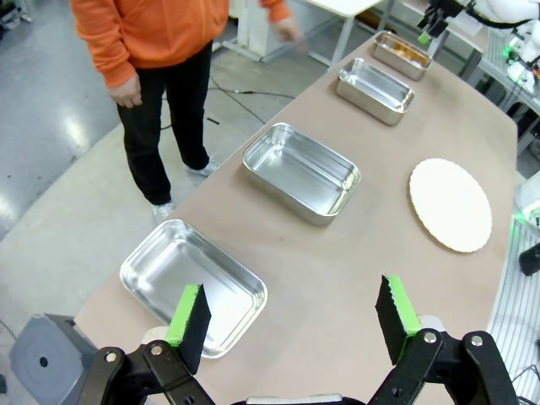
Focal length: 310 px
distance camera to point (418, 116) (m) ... 0.699
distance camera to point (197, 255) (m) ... 0.455
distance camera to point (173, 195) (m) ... 1.521
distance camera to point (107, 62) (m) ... 0.591
